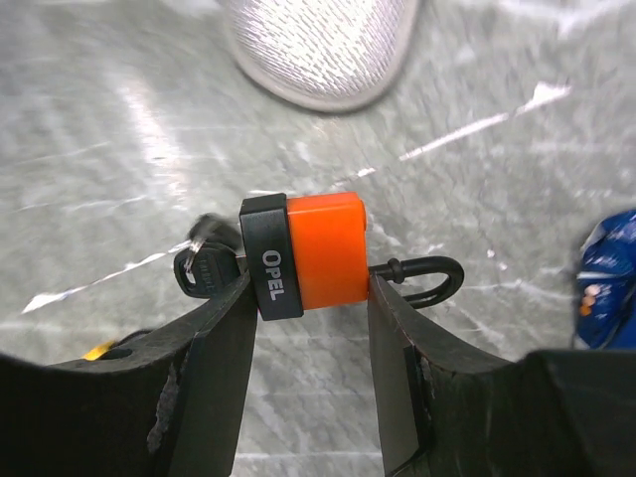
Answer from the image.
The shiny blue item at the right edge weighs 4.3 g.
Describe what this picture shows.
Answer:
A black two-fingered gripper holds a small orange and black block-shaped item marked OPEL above a shiny grey marbled surface, with a grey rounded object, a shiny blue item and a partly hidden yellow and black item around it.
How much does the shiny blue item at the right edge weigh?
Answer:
It weighs 4.3 g.
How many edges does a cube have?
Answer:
A cube has 12 edges.
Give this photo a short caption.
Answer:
Gripper holding an orange and black item
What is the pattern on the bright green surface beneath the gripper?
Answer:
The surface is grey rather than bright green, and it has a marbled pattern with pale veins.
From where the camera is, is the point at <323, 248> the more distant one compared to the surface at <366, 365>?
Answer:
Nope
